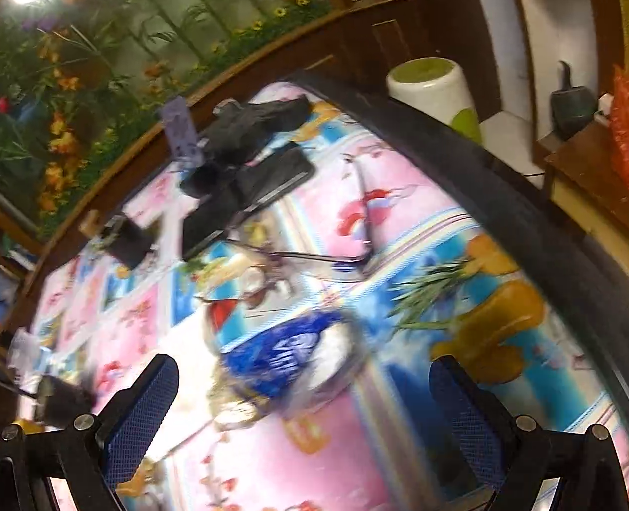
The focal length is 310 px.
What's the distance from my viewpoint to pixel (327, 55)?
About 1.037 metres.

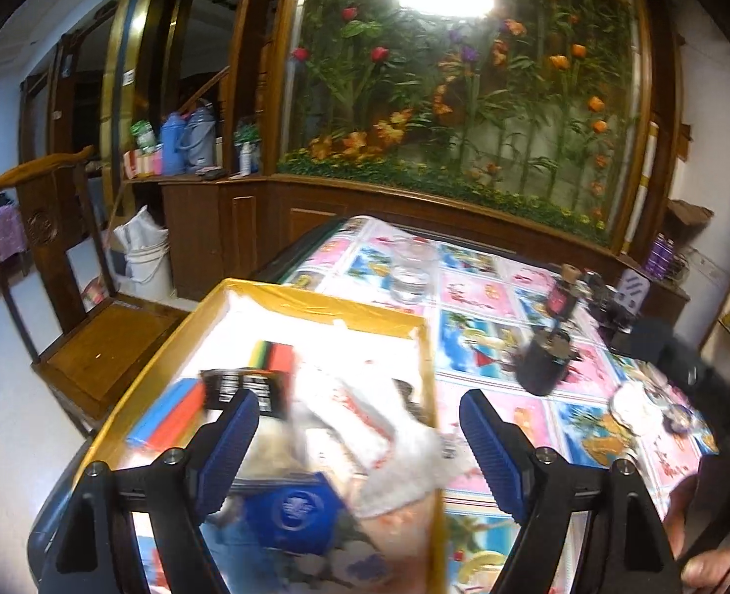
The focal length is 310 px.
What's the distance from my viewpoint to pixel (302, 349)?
About 0.303 metres.

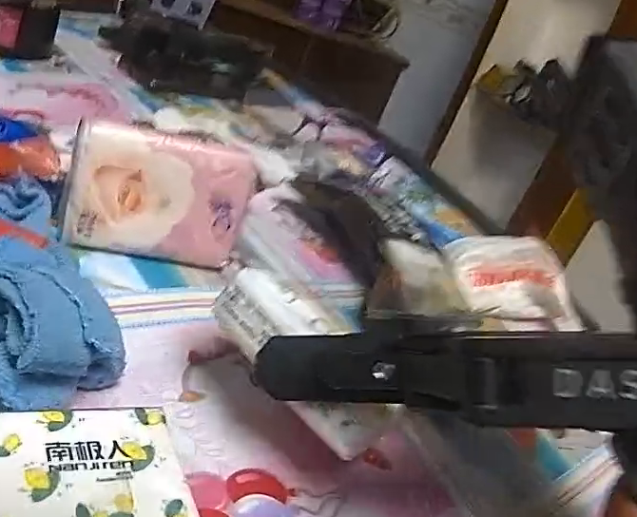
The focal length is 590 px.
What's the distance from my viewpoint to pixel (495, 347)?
About 0.121 metres.

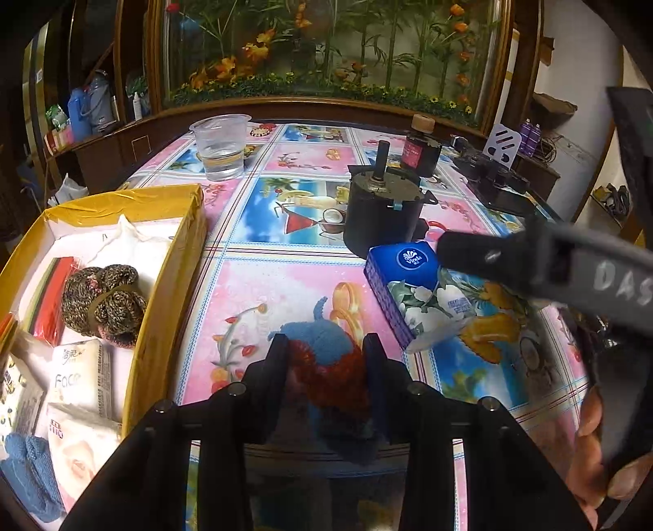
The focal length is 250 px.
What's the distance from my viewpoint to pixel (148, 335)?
About 0.096 metres.

